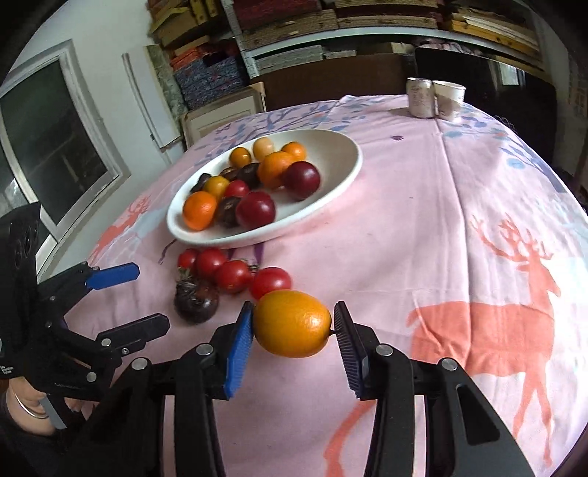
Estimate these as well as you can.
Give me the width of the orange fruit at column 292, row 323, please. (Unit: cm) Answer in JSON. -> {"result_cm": 3.8}
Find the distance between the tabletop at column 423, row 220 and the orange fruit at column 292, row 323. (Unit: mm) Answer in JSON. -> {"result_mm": 160}
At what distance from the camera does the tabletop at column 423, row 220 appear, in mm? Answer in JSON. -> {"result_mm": 187}
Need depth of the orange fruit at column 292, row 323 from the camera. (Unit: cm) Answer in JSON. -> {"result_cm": 10.0}
